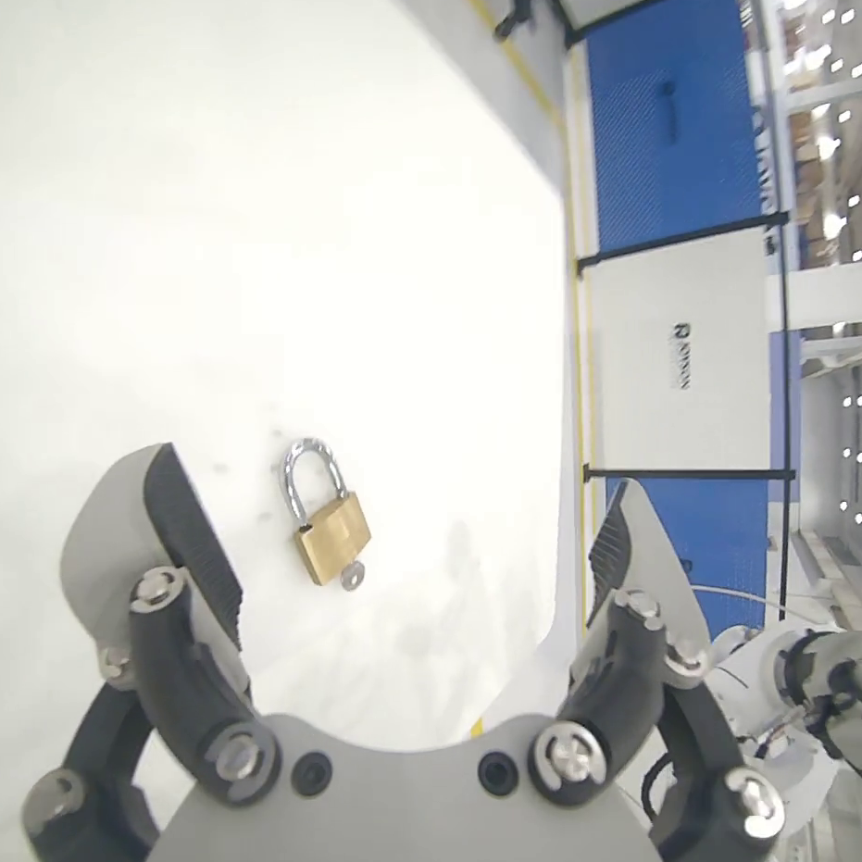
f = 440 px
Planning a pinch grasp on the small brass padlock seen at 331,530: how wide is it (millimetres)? about 40 millimetres
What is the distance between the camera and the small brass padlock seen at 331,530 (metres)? about 0.25 metres
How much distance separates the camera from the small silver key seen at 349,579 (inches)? about 11 inches
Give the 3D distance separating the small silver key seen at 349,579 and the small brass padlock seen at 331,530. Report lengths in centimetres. about 5 centimetres
